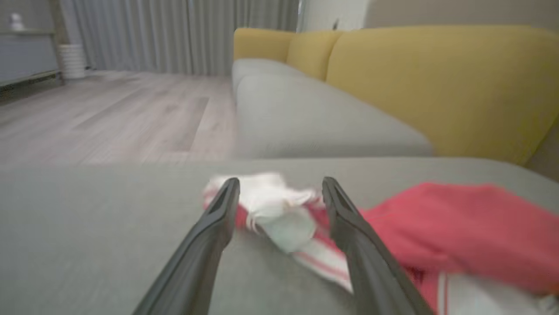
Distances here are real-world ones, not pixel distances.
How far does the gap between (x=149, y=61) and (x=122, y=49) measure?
0.35m

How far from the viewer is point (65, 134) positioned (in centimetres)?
115.7

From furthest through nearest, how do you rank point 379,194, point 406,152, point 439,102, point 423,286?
point 439,102 > point 406,152 > point 379,194 > point 423,286

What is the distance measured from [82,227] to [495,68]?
0.87 m

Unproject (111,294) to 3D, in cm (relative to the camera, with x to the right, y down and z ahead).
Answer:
(-12.1, 9.1, 14.7)

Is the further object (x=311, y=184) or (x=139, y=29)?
(x=139, y=29)

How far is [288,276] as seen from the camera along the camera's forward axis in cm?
17.0

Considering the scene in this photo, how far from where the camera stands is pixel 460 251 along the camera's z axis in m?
0.15

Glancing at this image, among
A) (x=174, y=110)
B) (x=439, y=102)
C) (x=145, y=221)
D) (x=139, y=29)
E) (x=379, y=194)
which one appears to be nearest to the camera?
(x=145, y=221)

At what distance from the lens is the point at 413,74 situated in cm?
76.4

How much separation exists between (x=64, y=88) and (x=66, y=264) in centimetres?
277.0

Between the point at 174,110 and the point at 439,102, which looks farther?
the point at 174,110

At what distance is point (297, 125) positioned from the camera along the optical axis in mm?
579

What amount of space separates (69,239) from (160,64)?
362.9 centimetres

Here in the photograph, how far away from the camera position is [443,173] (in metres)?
0.36

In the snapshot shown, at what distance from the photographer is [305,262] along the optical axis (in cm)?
18.0

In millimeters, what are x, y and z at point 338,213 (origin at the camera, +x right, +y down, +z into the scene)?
(23, 18, 84)

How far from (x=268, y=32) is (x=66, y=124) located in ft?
6.92

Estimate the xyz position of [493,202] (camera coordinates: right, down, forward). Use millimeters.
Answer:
(213, 35, 204)

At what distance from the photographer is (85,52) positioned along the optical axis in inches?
110.23

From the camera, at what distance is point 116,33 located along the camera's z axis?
2.78m

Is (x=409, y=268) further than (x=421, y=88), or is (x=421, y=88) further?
(x=421, y=88)

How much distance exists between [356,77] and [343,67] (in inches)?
6.84
